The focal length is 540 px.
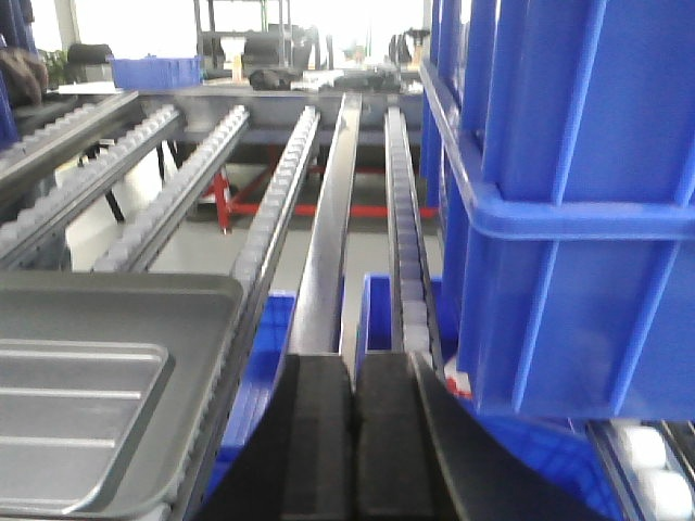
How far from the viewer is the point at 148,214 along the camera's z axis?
70.6cm

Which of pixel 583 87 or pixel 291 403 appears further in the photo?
pixel 583 87

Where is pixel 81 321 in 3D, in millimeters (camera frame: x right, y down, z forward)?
(-224, 66, 455)

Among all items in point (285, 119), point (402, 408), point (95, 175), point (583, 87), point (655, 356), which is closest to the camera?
point (402, 408)

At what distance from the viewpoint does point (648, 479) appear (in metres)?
0.372

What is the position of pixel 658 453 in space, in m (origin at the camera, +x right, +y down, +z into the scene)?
(0.221, 0.150, 0.387)

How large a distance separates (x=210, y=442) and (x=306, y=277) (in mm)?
212

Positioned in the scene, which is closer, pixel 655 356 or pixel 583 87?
pixel 583 87

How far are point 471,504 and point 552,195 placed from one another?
264 millimetres

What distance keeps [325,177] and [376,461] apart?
74.2 centimetres

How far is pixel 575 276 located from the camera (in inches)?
12.57

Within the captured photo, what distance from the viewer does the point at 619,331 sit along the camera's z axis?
34.0 cm

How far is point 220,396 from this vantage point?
0.393m

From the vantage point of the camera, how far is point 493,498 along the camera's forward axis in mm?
68

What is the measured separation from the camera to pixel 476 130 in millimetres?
424

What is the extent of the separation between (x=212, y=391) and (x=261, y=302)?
0.131m

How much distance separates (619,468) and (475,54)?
0.332 metres

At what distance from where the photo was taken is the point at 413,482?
3.08 inches

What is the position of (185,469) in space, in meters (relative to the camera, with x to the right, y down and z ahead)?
(-0.097, 0.134, 0.321)

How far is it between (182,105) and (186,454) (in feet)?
3.204

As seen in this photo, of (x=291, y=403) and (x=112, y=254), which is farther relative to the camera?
(x=112, y=254)

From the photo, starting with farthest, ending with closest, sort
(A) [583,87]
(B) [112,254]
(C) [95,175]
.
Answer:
(C) [95,175] > (B) [112,254] > (A) [583,87]

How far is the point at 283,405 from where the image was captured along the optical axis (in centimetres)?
9.5
